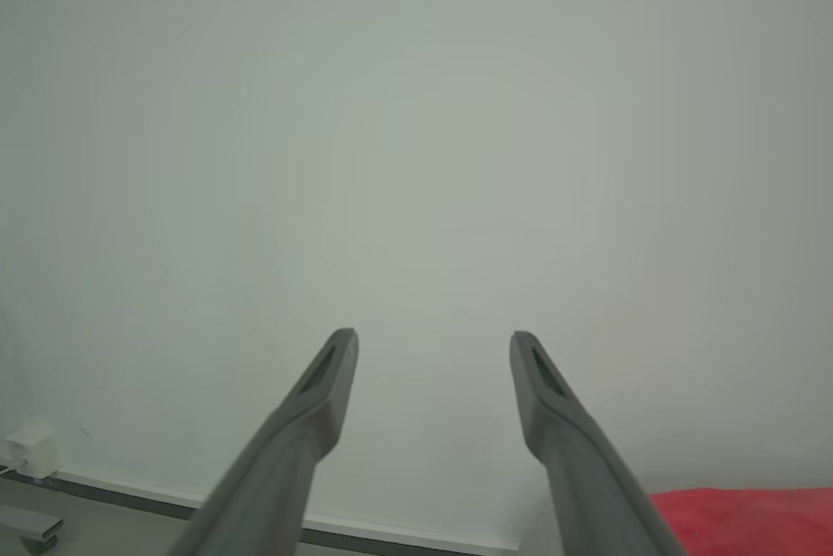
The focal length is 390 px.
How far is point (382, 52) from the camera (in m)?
0.48
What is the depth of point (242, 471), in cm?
6.6
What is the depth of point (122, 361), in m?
0.71
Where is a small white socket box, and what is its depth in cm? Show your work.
Position in the image: (34, 453)
Endpoints: (31, 424), (37, 483)
Span in pixels = sqrt((37 - 31)**2 + (483 - 424)**2) = 59 px
True span ~ 12.6 cm
Depth = focal length * true span / span in pixels = 390 * 12.6 / 59 = 83.3 cm
